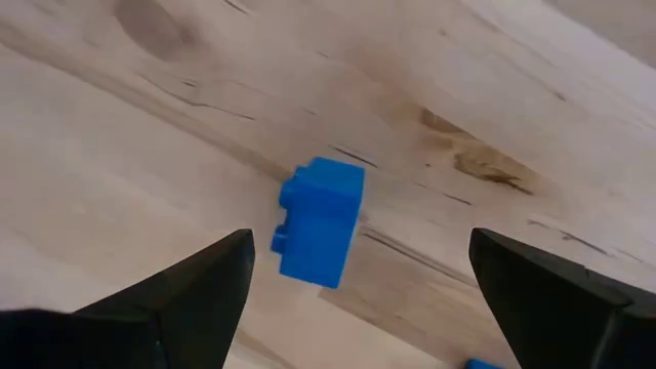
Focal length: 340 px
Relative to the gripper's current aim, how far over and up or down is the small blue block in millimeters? Pointing the fingers straight at the small blue block calls for a shift of 15 mm left and 9 mm up.
